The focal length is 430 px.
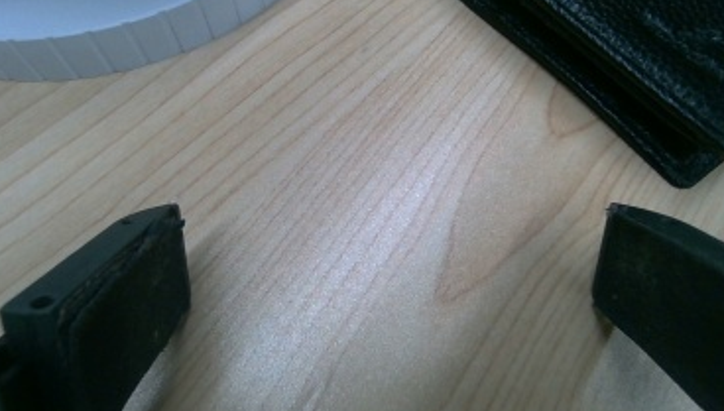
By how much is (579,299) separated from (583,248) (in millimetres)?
13

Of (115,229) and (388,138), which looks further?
(388,138)

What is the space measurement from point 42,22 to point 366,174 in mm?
100

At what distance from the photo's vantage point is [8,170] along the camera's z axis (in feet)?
0.352

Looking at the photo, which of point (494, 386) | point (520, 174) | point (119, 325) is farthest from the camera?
point (520, 174)

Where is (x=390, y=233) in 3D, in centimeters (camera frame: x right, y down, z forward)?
(0.7, 0.7, 10.3)

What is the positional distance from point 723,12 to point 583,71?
3.7 cm

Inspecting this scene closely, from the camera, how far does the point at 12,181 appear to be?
0.106 meters

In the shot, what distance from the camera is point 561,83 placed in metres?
0.125

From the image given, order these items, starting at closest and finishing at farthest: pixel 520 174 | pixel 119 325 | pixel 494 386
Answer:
pixel 119 325
pixel 494 386
pixel 520 174

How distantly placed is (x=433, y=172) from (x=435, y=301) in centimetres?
3.3

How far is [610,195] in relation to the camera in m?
0.109

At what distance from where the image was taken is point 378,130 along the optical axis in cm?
11.6

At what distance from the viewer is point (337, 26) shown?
0.435 feet

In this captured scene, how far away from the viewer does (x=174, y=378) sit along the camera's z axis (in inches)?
3.43

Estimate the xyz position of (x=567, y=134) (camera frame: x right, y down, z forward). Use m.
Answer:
(0.055, -0.019, 0.117)

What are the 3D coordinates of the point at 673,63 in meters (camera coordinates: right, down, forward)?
(0.076, -0.035, 0.106)

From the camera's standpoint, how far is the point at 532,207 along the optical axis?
107 mm

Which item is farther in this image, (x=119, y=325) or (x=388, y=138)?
(x=388, y=138)

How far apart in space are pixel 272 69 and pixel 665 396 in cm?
12.3

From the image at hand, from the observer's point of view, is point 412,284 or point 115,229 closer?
point 115,229

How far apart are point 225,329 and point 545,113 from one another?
10.0cm

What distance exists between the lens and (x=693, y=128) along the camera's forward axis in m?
0.100
